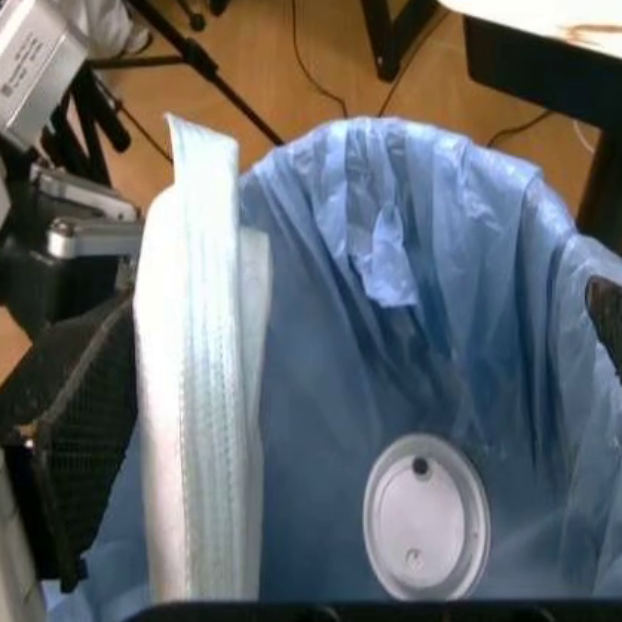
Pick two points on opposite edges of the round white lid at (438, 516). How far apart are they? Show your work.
Actual span ≈ 8.0 cm
Edge pixels: (364, 516), (489, 516)
Span in the image = 489 − 364 = 125 px
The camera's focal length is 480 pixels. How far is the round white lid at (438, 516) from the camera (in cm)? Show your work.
Distance from the camera = focal length × actual span ÷ span in the image = 480 × 8.0 ÷ 125 = 30.7 cm
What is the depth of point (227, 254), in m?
0.108
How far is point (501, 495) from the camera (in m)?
0.300
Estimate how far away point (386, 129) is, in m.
0.218
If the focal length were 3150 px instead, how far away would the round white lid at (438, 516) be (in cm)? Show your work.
Distance from the camera = focal length × actual span ÷ span in the image = 3150 × 8.0 ÷ 125 = 201.6 cm
